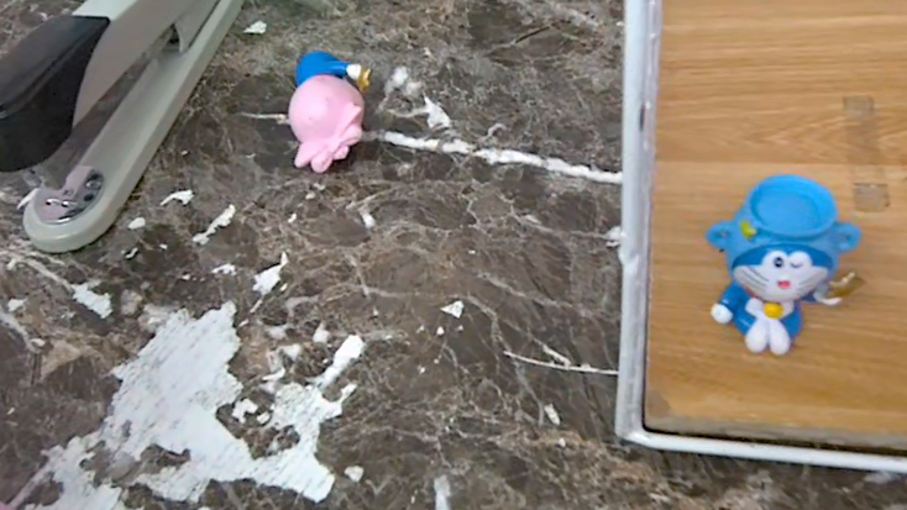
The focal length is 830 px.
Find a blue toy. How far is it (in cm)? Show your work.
Pixel: (782, 242)
Endpoints: (718, 322), (836, 204)
Apparent span = √((836 − 718)² + (322 − 204)²) = 167 px
True span ≈ 4.7 cm
Distance = focal length × true span / apparent span = 830 × 4.7 / 167 = 23.4 cm
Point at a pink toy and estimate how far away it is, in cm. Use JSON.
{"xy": [329, 98], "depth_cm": 31.7}
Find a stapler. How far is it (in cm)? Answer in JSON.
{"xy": [156, 21], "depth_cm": 35.2}
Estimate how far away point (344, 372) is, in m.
0.274
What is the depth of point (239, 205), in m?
0.326
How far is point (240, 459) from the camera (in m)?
0.260
